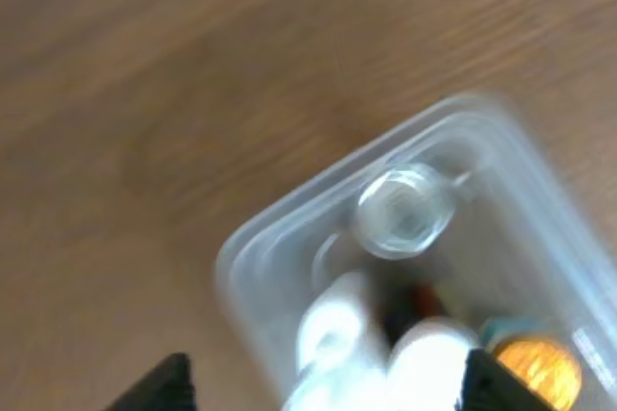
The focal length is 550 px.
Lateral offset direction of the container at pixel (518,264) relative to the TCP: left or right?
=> My answer: right.
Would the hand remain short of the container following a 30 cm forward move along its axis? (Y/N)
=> N.
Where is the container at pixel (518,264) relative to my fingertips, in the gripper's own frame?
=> Move the gripper 10.2 cm to the right, 9.8 cm down and 18.0 cm forward.
